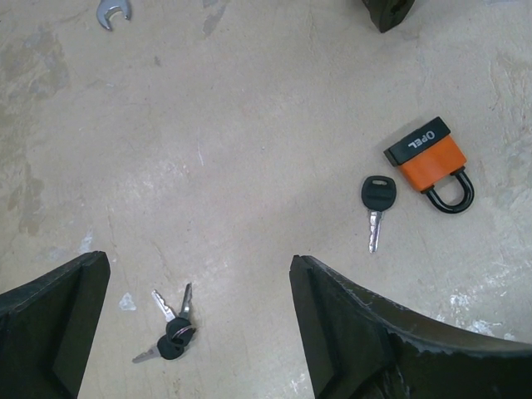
To get the padlock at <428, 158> farther from the gripper, should someone slide it left or right in the camera image?
=> right
In a sideways sweep starting at the far right edge of the camera view, does the gripper line up with the padlock after or before its current spot?
=> before
To approach the key at <379, 191> from its side facing toward the gripper, should you come in from the right or left, in the camera's view?
=> left
